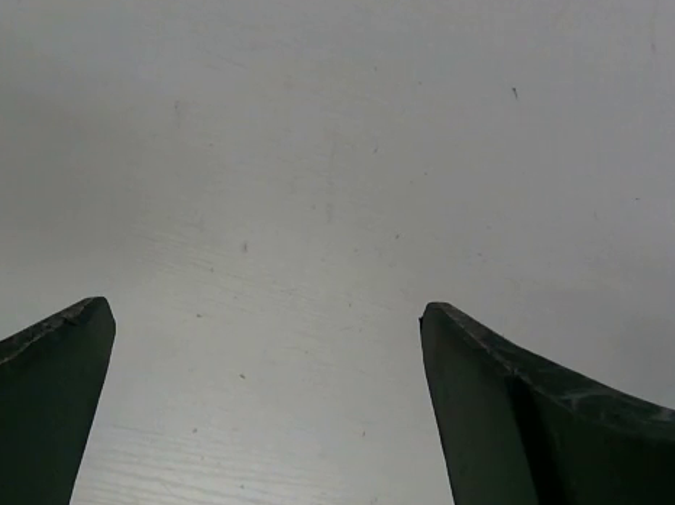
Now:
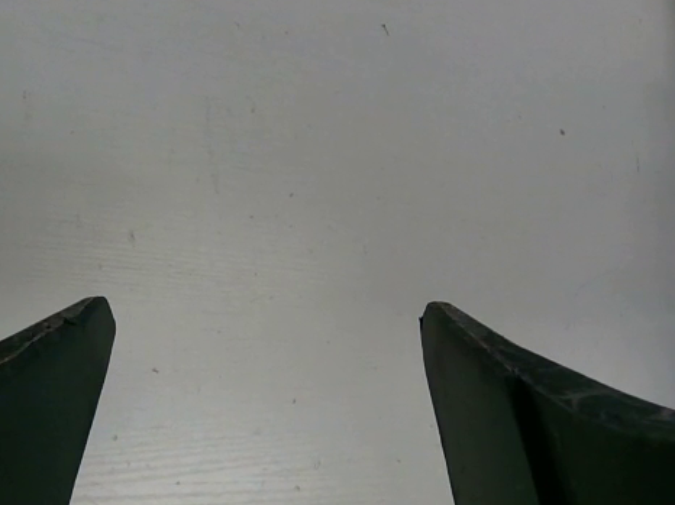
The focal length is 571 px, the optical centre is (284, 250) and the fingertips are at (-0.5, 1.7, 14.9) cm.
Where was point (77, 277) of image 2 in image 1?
[189, 276]
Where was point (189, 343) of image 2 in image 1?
[276, 357]
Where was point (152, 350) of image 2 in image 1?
[243, 357]
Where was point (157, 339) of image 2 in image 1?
[248, 347]
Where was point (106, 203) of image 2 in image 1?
[228, 214]
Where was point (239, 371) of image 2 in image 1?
[317, 393]
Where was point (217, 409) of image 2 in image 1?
[290, 425]
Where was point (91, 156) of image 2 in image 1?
[223, 169]
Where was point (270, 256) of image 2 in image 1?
[366, 290]
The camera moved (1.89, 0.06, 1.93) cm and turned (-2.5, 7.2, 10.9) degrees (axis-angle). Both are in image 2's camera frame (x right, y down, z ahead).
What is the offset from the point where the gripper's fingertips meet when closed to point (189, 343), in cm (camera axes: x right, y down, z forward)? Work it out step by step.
In image 1: (276, 357)
Lens distortion: small
Corrected for the turn = (276, 357) rotated by (2.5, -7.2, -10.9) degrees = (223, 339)
Disparity in x = 223 − 189 = 34 px
Pixels from centre = 223 − 284 = -61 px
Depth = (focal length × move right − pixels from centre × move ahead) ÷ disparity = (571 × 1.89 − (-61) × 1.93) ÷ 34 = (1079.19 − (-117.73)) ÷ 34 = 1196.92 ÷ 34 = 35.2 cm
Right of the camera = (x − centre x) × depth ÷ focal length = (189 − 284) × 35.2 ÷ 571 = -5.9 cm
Down from the camera = (y − centre y) × depth ÷ focal length = (343 − 250) × 35.2 ÷ 571 = 5.7 cm
From the fingertips = (right, down, depth) − fingertips = (-5.9, 5.7, 35.2) − (-0.5, 1.7, 14.9) = (-5.4, 4.0, 20.3) cm
Between the fingers? no
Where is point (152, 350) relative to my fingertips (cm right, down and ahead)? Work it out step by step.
In image 1: (243, 357)
Lens distortion: small
Corrected for the turn = (243, 357) rotated by (2.5, -7.2, -10.9) degrees = (190, 346)
Disparity in x = 190 − 152 = 38 px
Pixels from centre = 190 − 284 = -94 px
Depth = (focal length × move right − pixels from centre × move ahead) ÷ disparity = (571 × 1.89 − (-94) × 1.93) ÷ 38 = (1079.19 − (-181.42)) ÷ 38 = 1260.61 ÷ 38 = 33.2 cm
Right of the camera = (x − centre x) × depth ÷ focal length = (152 − 284) × 33.2 ÷ 571 = -7.7 cm
Down from the camera = (y − centre y) × depth ÷ focal length = (350 − 250) × 33.2 ÷ 571 = 5.8 cm
From the fingertips = (right, down, depth) − fingertips = (-7.7, 5.8, 33.2) − (-0.5, 1.7, 14.9) = (-7.2, 4.1, 18.3) cm
Between the fingers? no
